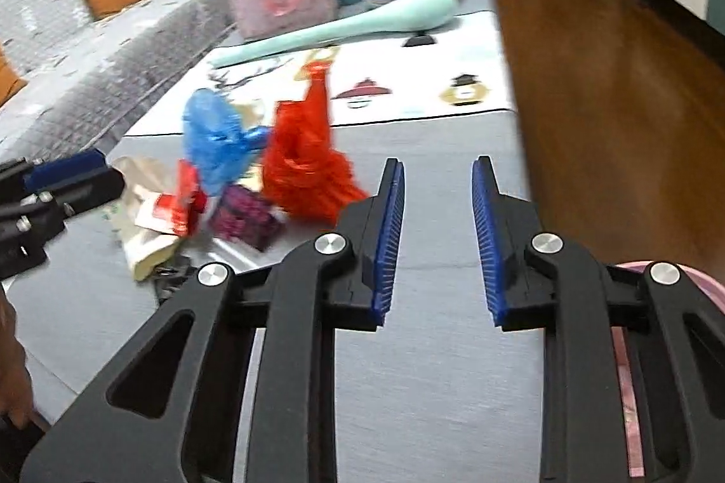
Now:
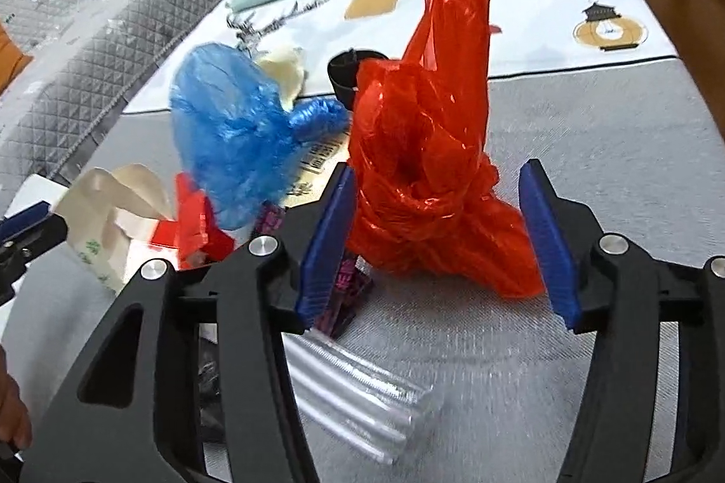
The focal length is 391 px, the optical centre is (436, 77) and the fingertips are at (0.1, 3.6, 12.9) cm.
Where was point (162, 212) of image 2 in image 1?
[163, 189]
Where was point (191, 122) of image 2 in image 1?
[191, 130]
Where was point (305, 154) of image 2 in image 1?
[253, 156]
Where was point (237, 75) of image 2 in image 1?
[219, 108]
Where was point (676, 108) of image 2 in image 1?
[491, 142]
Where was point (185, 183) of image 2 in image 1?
[185, 163]
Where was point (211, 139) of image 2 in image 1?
[201, 140]
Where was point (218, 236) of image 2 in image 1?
[202, 198]
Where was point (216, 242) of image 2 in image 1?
[200, 202]
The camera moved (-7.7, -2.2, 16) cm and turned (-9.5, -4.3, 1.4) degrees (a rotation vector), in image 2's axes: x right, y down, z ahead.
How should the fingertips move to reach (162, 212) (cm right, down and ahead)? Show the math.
Match in image 1: (163, 189)
Lens distortion: too large to triangulate
Depth by eye ≈ 20.0 cm
Right of the camera ≈ -18.1 cm
Down from the camera ≈ 8.9 cm
From the fingertips = (right, down, depth) − fingertips = (-18.1, 8.9, 20.0) − (0.1, 3.6, 12.9) = (-18.2, 5.3, 7.1) cm
Between the fingers? no
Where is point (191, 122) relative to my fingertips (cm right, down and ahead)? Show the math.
Match in image 1: (191, 130)
Lens distortion: too large to triangulate
Depth by eye ≈ 17.1 cm
Right of the camera ≈ -12.6 cm
Down from the camera ≈ 2.3 cm
From the fingertips = (right, down, depth) − fingertips = (-12.6, 2.3, 17.1) − (0.1, 3.6, 12.9) = (-12.7, -1.3, 4.2) cm
Between the fingers? no
